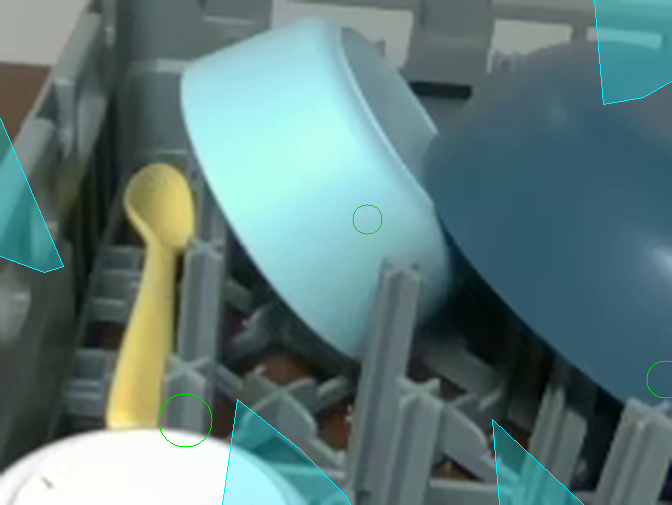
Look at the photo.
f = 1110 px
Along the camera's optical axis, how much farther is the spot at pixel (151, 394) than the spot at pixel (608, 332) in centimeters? Approx. 5.8 cm
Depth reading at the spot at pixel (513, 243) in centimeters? Approx. 30.6 cm
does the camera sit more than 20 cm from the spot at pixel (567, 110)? Yes
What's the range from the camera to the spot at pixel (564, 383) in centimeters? Approx. 32.2 cm
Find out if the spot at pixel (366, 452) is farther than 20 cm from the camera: Yes
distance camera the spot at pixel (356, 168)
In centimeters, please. Approx. 32.4 cm
